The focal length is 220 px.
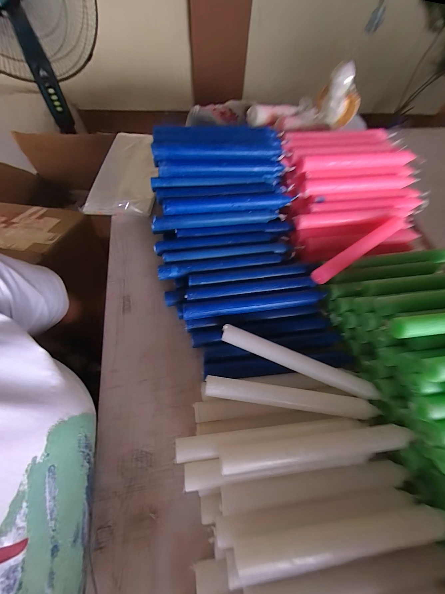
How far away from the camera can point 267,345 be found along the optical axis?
11.34 inches

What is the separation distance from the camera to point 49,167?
793 millimetres

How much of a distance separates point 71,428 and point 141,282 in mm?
214

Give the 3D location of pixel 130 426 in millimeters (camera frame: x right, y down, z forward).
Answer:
(-111, 156, 269)

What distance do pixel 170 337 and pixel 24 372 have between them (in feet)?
0.521

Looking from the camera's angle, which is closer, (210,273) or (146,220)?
(210,273)

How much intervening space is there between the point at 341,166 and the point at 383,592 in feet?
1.719

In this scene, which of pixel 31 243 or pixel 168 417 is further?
pixel 31 243

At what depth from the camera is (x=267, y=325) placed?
12.71 inches

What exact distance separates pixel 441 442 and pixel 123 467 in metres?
0.330

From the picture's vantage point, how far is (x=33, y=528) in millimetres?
161

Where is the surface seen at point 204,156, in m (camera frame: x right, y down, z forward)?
(-0.029, -0.220, 0.351)

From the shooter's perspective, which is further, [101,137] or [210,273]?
[101,137]

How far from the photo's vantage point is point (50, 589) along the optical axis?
157mm

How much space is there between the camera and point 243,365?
0.952 feet

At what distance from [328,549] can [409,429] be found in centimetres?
14.1

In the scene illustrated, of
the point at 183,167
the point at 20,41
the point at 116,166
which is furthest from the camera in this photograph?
the point at 20,41

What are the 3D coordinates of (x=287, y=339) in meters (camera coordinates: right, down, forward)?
(0.091, 0.060, 0.310)

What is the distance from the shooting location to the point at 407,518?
206mm

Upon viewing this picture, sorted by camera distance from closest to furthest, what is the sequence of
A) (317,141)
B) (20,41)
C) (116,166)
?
(317,141) → (116,166) → (20,41)

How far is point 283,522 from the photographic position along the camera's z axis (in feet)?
0.676

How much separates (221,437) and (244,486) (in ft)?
0.158

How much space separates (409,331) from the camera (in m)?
0.240
